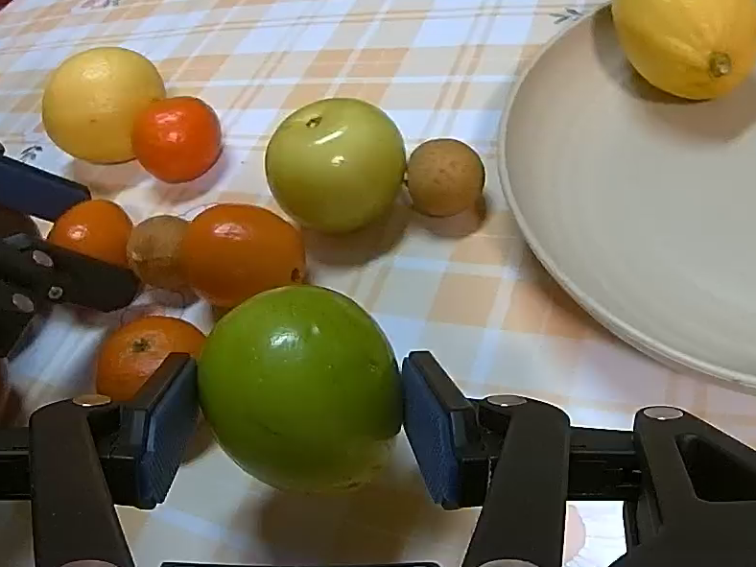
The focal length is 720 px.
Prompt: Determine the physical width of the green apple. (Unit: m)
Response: 0.038

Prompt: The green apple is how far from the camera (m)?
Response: 0.125

